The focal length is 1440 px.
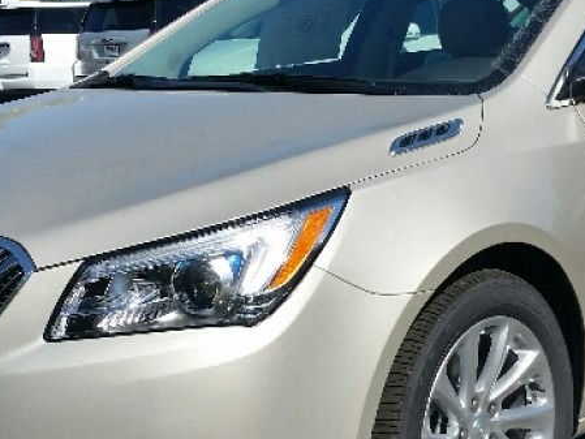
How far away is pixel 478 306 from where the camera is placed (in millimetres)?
3339

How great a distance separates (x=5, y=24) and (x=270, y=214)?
19.9 metres

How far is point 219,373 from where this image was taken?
2.93m

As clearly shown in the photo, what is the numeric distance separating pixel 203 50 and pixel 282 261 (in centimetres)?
182

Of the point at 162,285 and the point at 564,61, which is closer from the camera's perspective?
the point at 162,285

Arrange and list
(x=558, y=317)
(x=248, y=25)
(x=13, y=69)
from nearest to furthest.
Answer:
(x=558, y=317) → (x=248, y=25) → (x=13, y=69)

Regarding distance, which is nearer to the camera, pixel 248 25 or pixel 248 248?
pixel 248 248

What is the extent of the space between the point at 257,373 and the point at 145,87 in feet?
5.57

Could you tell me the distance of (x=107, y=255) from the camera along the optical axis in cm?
298

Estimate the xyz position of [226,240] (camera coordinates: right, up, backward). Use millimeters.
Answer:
(-138, -43, -3014)

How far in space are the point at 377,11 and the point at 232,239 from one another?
1644mm

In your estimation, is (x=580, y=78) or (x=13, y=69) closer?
(x=580, y=78)

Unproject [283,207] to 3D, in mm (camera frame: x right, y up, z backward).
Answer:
(-19, 25, -3066)

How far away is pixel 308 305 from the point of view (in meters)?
2.99

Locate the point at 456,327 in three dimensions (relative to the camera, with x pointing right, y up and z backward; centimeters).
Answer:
(38, -25, -328)

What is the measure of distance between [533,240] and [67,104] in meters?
1.50

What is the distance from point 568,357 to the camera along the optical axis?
3678 mm

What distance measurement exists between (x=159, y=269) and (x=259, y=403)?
0.34 meters

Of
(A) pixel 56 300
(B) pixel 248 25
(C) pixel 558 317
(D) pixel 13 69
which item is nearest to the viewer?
(A) pixel 56 300

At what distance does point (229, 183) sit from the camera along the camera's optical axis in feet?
10.2

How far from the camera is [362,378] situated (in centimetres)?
309

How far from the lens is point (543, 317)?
3542mm

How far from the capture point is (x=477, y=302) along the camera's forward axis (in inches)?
131
